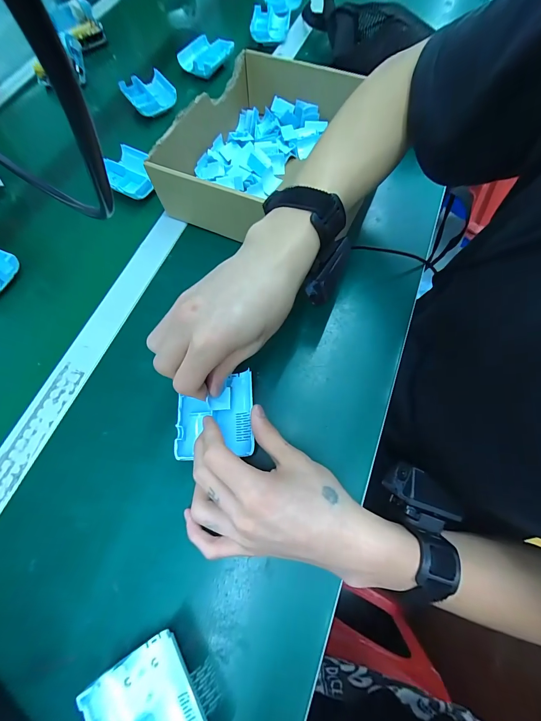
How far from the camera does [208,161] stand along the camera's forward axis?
1.287ft

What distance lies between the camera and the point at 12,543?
0.866ft

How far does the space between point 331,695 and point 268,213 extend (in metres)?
0.55

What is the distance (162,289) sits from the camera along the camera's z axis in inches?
14.00

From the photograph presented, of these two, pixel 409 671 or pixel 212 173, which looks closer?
pixel 212 173

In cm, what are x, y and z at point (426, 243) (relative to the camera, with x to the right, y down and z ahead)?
(20.4, -15.3, 39.4)

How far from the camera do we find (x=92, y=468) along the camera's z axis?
11.28 inches

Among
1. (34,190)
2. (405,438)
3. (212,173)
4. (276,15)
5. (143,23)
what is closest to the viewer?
(405,438)

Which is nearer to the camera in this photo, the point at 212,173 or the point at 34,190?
the point at 212,173

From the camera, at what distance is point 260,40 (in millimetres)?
530

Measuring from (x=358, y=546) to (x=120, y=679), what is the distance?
0.20 metres

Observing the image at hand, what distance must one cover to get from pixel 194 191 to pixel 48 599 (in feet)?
1.32

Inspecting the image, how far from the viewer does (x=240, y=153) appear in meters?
0.40

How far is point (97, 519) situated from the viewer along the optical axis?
270mm

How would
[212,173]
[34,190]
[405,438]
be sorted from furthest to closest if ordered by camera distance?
[34,190], [212,173], [405,438]

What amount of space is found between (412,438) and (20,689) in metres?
0.40

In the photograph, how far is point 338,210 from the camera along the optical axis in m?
0.23

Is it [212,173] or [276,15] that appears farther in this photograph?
[276,15]

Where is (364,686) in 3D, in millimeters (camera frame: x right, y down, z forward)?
(122, 421, 389)

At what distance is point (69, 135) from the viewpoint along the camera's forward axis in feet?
1.95

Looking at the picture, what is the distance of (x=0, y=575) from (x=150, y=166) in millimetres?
412

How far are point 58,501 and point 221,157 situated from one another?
441mm

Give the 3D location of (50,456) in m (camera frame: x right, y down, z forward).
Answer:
(-0.212, 0.093, 0.290)
